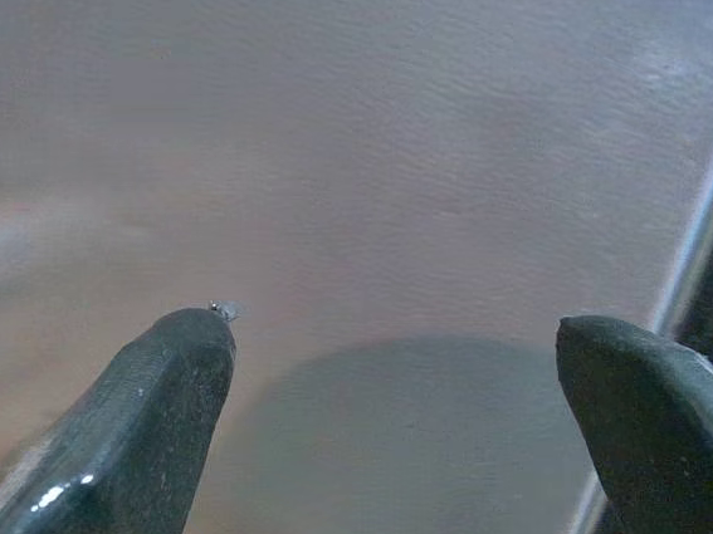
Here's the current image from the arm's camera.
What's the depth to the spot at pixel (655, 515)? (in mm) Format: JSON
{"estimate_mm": 69}
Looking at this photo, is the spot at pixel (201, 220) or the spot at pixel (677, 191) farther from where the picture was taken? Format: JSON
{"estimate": "spot at pixel (201, 220)"}
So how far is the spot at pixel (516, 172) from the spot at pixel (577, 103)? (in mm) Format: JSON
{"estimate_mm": 27}
